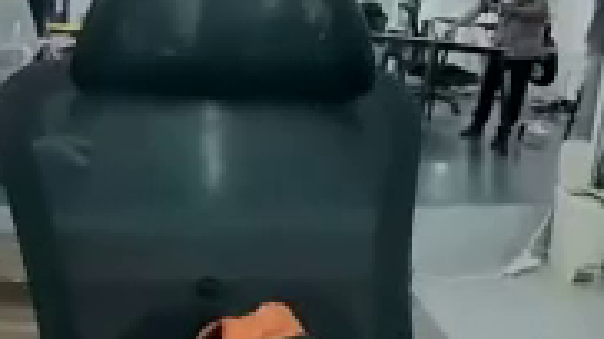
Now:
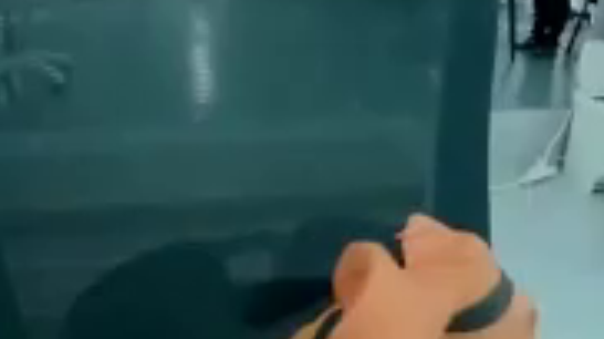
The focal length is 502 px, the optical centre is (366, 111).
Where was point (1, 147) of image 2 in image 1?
[79, 234]
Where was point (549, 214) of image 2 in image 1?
[531, 302]
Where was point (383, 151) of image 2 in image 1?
[336, 257]
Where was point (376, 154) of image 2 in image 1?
[326, 248]
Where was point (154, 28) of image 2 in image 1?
[180, 161]
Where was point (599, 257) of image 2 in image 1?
out of view
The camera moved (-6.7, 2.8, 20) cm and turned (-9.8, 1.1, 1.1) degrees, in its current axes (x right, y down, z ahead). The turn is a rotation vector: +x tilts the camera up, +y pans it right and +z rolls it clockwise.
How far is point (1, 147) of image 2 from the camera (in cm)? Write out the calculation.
In image 1: (79, 234)
Lens distortion: too large to triangulate
Estimated depth ≈ 29.7 cm
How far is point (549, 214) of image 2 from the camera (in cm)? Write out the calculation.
In image 1: (531, 302)
Lens distortion: too large to triangulate
Estimated depth ≈ 187.6 cm
